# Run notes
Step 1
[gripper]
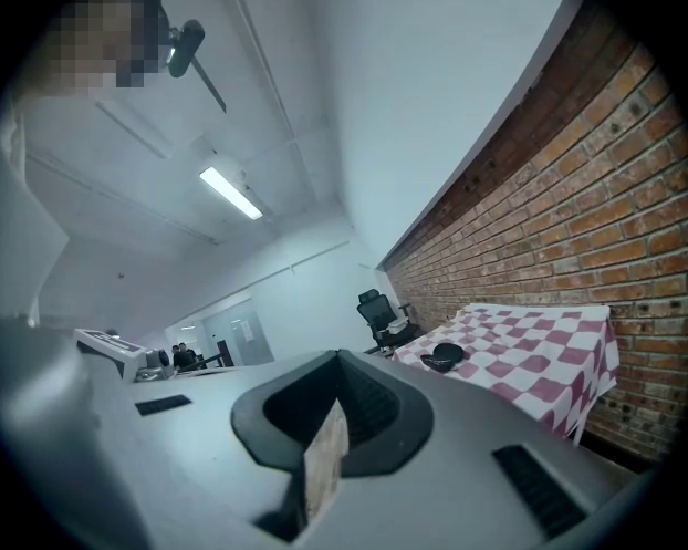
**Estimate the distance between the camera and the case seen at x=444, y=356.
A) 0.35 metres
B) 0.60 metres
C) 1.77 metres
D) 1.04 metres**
B

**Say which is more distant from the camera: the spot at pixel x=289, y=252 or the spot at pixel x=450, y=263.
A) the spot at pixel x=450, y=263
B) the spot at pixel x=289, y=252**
B

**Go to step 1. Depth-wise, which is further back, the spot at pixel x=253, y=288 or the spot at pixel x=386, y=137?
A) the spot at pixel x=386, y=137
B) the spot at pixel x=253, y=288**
B

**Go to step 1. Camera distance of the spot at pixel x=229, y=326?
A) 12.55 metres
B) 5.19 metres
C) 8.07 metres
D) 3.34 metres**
D

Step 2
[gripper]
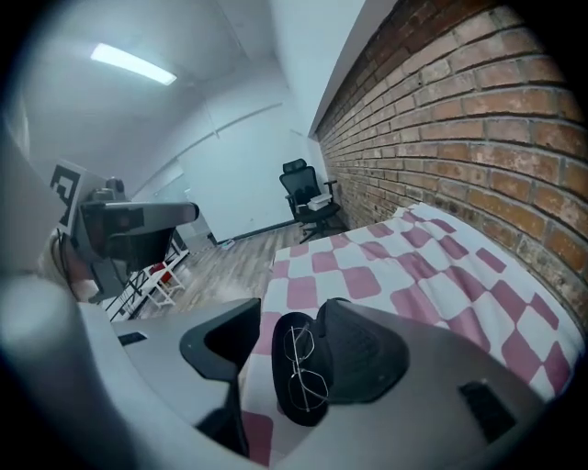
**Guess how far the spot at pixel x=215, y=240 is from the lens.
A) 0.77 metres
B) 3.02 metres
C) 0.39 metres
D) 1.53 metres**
B

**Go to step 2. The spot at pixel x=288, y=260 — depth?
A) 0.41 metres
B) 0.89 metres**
A

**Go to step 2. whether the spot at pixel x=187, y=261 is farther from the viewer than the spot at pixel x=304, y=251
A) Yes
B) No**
A

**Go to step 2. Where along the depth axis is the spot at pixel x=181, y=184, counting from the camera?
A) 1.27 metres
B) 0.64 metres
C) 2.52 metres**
C

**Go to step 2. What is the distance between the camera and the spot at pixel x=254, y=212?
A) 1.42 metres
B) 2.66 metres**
B

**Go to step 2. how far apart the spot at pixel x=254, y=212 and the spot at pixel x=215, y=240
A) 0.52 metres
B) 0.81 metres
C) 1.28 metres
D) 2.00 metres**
C

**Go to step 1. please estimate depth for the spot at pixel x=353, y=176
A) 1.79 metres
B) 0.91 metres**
A

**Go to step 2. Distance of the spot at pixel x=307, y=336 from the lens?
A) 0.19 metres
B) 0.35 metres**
A

